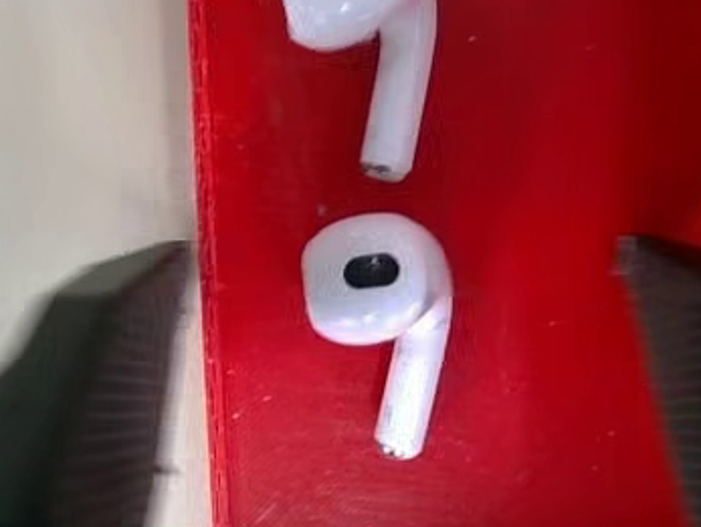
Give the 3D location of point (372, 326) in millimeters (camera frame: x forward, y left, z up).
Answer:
(101, -3, -8)

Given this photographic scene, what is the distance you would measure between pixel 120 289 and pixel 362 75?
0.146 feet

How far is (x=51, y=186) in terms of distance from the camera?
4.40 inches

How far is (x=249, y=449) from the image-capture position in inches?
4.55

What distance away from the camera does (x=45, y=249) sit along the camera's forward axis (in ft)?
0.37

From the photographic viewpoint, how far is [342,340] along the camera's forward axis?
103mm

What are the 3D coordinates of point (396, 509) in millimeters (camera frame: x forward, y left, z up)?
(117, -7, -35)

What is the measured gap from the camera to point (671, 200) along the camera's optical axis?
4.25 inches

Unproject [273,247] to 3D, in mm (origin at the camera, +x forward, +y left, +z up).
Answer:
(110, 10, 2)

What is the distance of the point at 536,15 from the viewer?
0.10m

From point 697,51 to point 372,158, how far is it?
1.80 inches

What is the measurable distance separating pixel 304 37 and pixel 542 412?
0.201 feet

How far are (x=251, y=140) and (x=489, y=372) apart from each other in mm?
46

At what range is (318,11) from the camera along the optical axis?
0.09m

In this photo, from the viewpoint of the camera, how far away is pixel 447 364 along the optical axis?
0.11 metres

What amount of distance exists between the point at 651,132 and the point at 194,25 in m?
0.06

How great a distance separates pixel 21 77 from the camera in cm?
10.9
